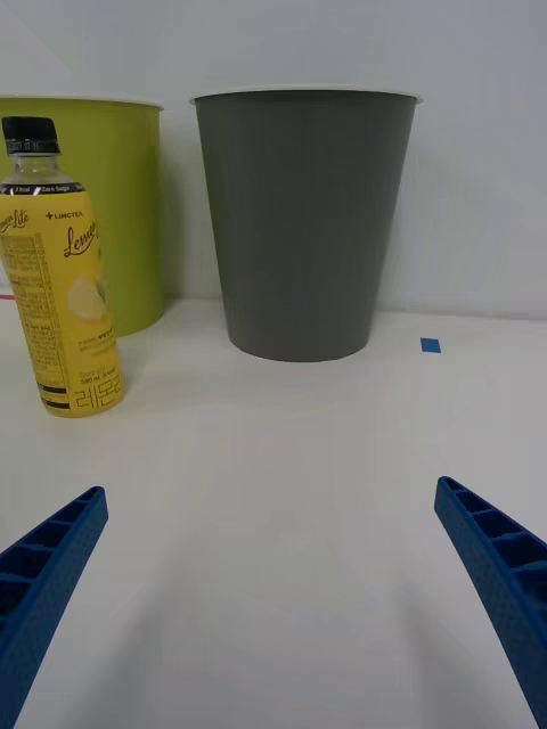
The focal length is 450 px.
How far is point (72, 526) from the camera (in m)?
0.12
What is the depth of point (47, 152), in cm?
28.3
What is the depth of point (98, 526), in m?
0.14
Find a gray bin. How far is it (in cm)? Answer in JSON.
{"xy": [303, 228], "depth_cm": 37.8}
